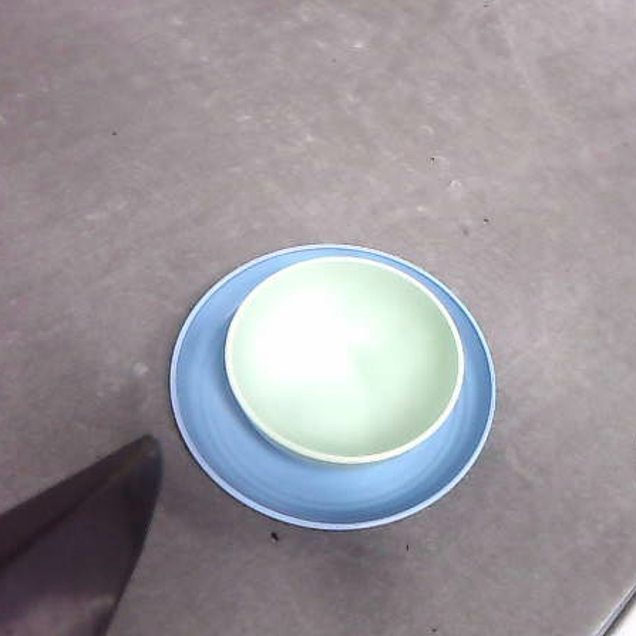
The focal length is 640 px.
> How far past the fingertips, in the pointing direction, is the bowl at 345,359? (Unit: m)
0.285m
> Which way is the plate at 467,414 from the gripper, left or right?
right
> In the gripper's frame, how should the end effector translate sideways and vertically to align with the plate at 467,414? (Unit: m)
right 0.040m and down 0.146m
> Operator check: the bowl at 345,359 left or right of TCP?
left
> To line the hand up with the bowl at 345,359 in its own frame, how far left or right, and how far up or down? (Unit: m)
left 0.040m and down 0.121m
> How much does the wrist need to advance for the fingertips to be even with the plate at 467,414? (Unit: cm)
25.6cm
